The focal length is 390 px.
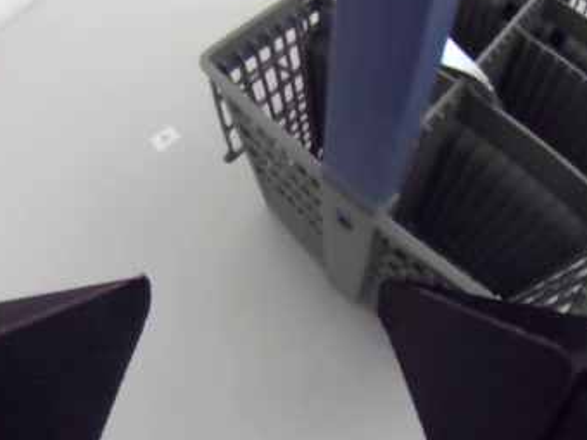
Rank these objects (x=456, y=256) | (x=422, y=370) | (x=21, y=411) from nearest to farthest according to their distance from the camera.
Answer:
(x=21, y=411) < (x=422, y=370) < (x=456, y=256)

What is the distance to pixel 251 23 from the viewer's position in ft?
0.421

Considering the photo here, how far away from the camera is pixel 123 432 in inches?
7.22

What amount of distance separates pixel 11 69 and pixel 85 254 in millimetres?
275

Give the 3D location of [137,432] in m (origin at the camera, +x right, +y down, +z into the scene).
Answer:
(-0.084, 0.120, 0.183)

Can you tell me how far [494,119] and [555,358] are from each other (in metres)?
0.098

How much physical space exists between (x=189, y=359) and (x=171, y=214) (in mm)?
90

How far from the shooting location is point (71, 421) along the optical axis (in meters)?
0.061

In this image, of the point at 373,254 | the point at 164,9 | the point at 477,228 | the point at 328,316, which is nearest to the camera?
the point at 373,254

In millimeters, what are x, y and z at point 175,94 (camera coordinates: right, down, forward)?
(-89, -95, 276)

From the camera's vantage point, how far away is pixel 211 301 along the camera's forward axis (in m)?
0.211

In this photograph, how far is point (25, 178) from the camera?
26.1 centimetres

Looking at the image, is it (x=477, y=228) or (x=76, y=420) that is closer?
(x=76, y=420)

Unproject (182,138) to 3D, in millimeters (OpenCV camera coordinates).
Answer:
(-76, -56, 258)

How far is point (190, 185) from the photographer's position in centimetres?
24.2

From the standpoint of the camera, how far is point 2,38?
36.2 centimetres

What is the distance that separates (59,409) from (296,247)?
6.64 inches

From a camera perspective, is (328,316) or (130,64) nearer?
(328,316)

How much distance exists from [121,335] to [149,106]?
0.752 feet

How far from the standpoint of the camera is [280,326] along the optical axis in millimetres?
203

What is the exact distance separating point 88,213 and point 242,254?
11.5 cm

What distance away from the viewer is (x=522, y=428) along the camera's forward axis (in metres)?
0.047

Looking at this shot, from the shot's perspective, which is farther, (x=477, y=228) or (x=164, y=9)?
(x=164, y=9)
